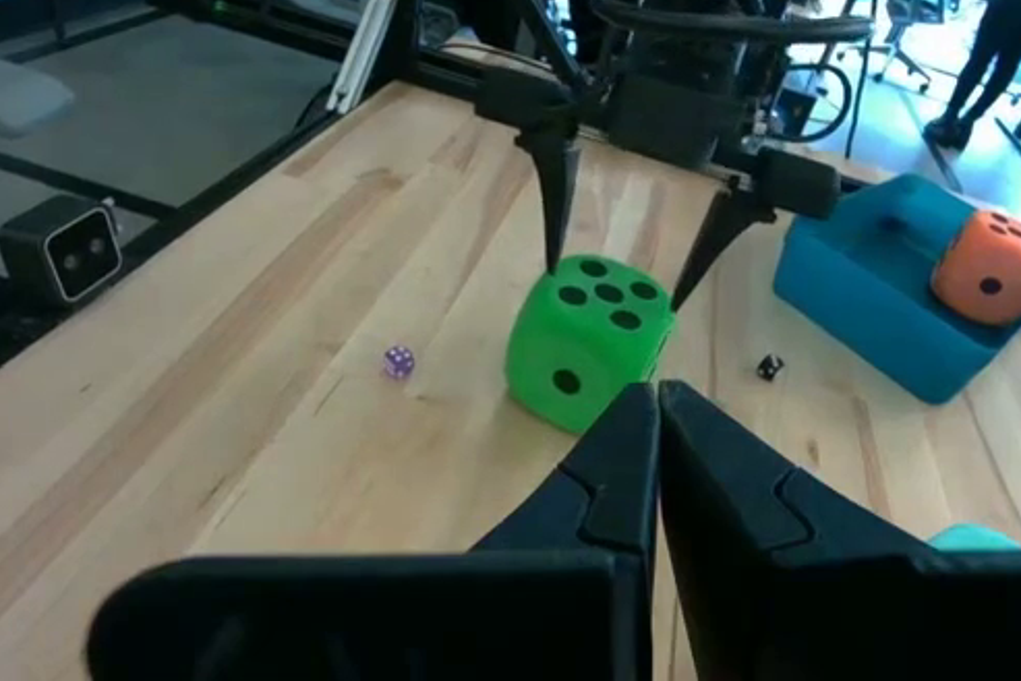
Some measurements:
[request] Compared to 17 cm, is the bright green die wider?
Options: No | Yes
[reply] No
